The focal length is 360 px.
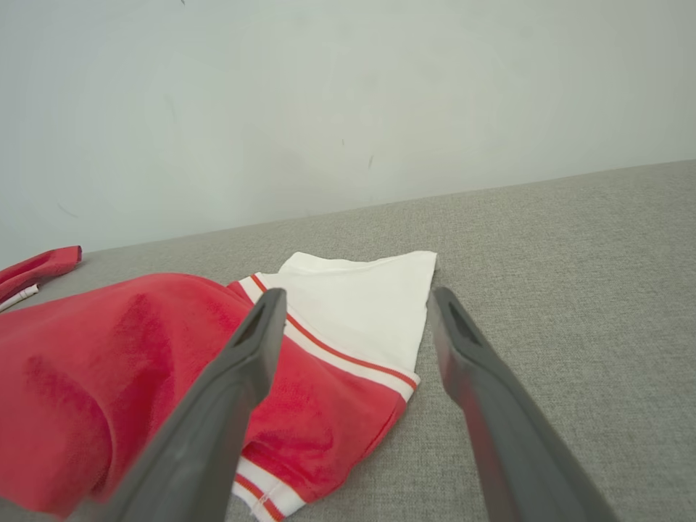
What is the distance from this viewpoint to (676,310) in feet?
0.587

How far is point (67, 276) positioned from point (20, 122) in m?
0.341

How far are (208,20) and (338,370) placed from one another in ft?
1.535

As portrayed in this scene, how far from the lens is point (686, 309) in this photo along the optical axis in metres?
0.178

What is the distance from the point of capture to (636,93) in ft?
1.323

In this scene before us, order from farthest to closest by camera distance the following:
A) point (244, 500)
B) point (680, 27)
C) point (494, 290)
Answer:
1. point (680, 27)
2. point (494, 290)
3. point (244, 500)

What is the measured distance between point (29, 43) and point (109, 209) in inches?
10.24

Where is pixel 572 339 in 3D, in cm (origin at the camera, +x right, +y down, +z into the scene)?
(11.8, 4.1, 18.0)

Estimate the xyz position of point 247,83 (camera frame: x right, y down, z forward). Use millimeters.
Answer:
(-133, -237, 476)

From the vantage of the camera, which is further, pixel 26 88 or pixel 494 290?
pixel 26 88

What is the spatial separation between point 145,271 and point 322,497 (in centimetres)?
30.9

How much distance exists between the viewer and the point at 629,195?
0.285m

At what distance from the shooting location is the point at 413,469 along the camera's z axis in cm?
15.1

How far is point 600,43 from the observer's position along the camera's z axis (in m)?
0.383

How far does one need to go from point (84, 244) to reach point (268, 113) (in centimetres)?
47.8

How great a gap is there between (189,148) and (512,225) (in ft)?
1.562

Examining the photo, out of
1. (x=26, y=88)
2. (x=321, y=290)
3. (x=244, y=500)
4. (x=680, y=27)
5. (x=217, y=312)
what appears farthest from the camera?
(x=26, y=88)

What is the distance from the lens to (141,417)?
6.78 inches

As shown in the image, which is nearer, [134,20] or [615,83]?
[615,83]

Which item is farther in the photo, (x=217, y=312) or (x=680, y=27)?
(x=680, y=27)

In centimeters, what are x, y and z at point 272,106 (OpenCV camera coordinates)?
(-10.2, -21.1, 48.9)

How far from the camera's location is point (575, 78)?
407 millimetres

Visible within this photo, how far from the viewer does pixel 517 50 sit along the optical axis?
403 mm
